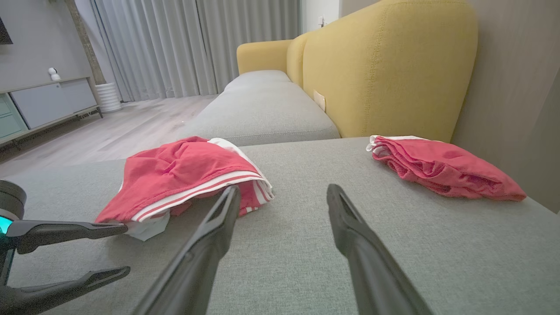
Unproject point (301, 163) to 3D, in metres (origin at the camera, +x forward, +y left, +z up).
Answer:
(0.372, -0.036, 0.020)

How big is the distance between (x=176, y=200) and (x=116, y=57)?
14.254 feet

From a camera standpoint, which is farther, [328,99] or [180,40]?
[180,40]

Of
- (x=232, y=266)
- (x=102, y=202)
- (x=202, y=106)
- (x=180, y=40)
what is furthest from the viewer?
(x=180, y=40)

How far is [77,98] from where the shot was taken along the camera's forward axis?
7.420 ft

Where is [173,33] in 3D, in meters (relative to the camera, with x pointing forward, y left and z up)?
(3.153, 1.591, 2.122)

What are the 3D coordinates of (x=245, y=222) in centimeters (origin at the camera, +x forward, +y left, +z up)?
(25.1, 4.0, -5.6)

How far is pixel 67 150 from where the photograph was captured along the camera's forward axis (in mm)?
1678

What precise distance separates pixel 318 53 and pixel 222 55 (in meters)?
2.89

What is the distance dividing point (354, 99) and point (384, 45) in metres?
0.15

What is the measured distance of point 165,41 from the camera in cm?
320.3

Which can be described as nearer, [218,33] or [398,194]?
[398,194]

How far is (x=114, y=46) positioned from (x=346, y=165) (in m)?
4.33

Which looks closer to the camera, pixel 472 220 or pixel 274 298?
pixel 274 298

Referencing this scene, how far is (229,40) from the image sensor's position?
326.9 centimetres

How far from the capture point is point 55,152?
5.503ft

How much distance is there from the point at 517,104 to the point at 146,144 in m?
1.98

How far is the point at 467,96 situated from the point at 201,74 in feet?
12.08

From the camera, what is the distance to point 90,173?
40.5 centimetres

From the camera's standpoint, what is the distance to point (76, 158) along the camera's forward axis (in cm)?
151.5

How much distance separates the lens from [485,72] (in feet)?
1.74

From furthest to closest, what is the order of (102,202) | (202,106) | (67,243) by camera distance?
(202,106) > (102,202) > (67,243)

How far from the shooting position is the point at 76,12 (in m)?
2.41
